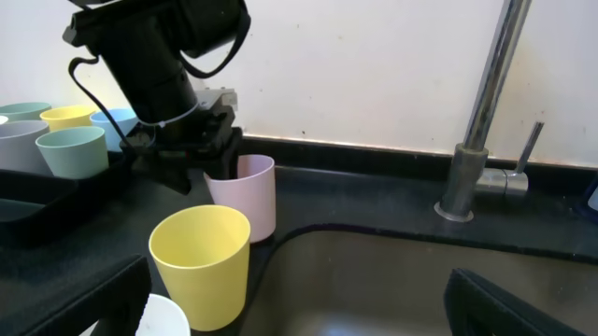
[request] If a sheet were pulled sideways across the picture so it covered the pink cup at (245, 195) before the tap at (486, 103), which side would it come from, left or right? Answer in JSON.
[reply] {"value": "left"}
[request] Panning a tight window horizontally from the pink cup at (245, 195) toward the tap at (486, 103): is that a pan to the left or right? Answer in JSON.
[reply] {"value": "right"}
